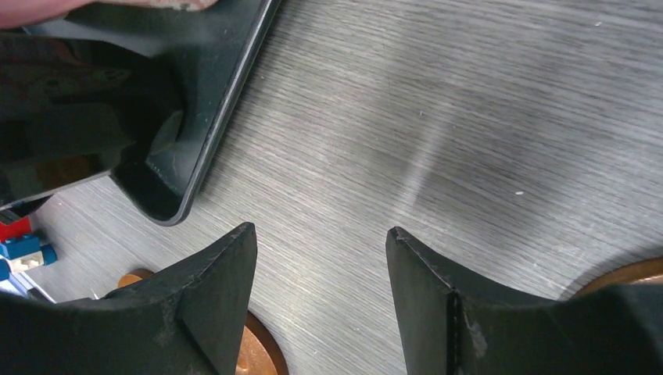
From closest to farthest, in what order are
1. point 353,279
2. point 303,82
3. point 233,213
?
1. point 303,82
2. point 353,279
3. point 233,213

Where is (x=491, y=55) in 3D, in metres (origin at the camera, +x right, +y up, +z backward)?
(0.064, 0.053, -0.130)

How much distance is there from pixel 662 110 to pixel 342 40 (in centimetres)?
12.3

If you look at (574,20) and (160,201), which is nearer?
(574,20)

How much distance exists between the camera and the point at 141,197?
0.26m

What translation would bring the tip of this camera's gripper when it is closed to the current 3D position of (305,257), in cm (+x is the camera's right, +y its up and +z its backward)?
(-1.1, -2.4, -6.7)

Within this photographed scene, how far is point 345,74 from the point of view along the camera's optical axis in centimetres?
16.3

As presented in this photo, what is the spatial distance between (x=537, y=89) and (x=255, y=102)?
14.0 cm

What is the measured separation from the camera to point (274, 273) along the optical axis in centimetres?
23.7

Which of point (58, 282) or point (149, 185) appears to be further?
point (58, 282)

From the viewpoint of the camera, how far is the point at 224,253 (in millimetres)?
106

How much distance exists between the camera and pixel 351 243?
19.4 cm

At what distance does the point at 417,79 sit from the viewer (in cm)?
14.7

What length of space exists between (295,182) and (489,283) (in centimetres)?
13.4

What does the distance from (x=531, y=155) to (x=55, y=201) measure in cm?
47.7

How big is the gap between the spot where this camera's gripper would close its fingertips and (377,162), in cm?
4.8

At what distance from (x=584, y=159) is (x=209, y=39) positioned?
195 mm

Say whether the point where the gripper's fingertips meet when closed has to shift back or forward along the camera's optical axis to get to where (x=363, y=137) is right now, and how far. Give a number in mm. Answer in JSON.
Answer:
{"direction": "forward", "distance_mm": 20}

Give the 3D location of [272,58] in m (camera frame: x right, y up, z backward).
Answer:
(-0.029, 0.072, -0.181)

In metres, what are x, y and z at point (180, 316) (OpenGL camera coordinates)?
(-0.032, -0.027, -0.073)

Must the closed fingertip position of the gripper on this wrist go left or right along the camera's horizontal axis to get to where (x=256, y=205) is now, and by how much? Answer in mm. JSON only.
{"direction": "left", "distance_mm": 44}

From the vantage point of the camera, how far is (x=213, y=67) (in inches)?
7.91

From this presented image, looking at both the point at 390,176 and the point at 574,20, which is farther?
the point at 390,176

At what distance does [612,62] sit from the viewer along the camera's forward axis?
0.11 metres

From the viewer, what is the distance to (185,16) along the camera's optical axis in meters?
0.20

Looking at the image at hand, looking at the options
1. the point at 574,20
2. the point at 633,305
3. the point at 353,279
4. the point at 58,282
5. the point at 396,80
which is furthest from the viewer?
the point at 58,282

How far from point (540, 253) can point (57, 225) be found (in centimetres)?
50.3
